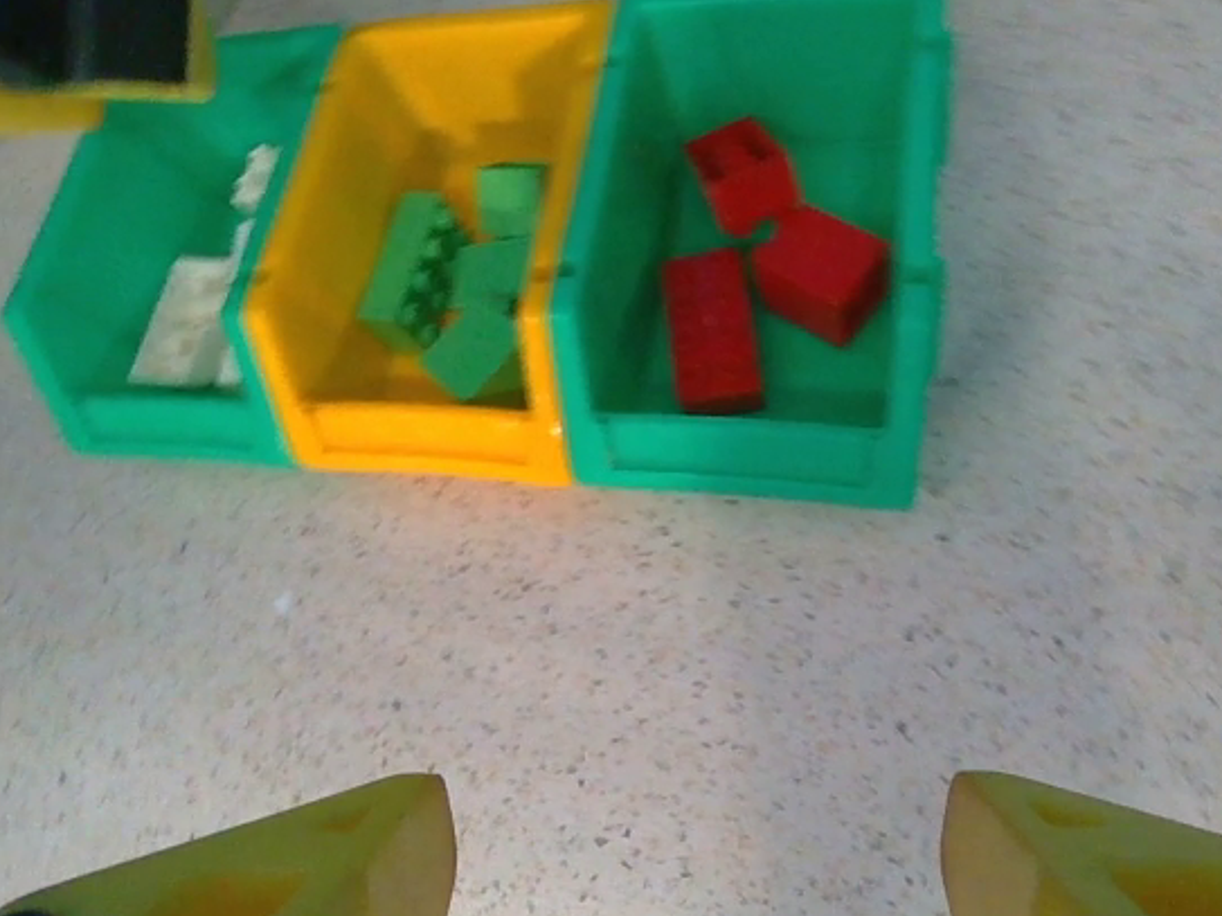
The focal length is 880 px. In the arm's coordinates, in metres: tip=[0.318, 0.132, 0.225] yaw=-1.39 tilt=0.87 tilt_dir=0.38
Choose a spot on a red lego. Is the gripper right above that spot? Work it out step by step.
Red lego: pixel (707, 300)
Going straight down, the gripper lands at: (843, 837)
Gap right in the image ≈ -0.035 m
Gap up in the image ≈ 0.191 m
Image right, in the arm's axes = (cos(yaw), sin(yaw)) = (cos(-1.39), sin(-1.39)) = (0.180, -0.984)
Image up, in the arm's axes = (-sin(yaw), cos(yaw)) = (0.984, 0.180)
Move = gap right × image right + gap up × image up = -0.035 × (0.180, -0.984) + 0.191 × (0.984, 0.180) = (0.182, 0.069) m
New position = tip + move = (0.318, 0.132) + (0.182, 0.069) = (0.500, 0.201) m
Length of the move = √(0.182² + 0.069²) = 0.195 m
Lined up (within 0.02 m)? 0.195 ≥ 0.02, so no
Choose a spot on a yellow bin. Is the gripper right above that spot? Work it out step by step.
Yellow bin: pixel (433, 97)
Going straight down, the gripper lands at: (843, 837)
Gap right in the image ≈ -0.152 m
Gap up in the image ≈ 0.302 m
Image right, in the arm's axes = (cos(yaw), sin(yaw)) = (cos(-1.39), sin(-1.39)) = (0.180, -0.984)
Image up, in the arm's axes = (-sin(yaw), cos(yaw)) = (0.984, 0.180)
Move = gap right × image right + gap up × image up = -0.152 × (0.180, -0.984) + 0.302 × (0.984, 0.180) = (0.270, 0.204) m
New position = tip + move = (0.318, 0.132) + (0.270, 0.204) = (0.588, 0.336) m
Length of the move = √(0.270² + 0.204²) = 0.338 m
Lined up (within 0.02 m)? 0.338 ≥ 0.02, so no
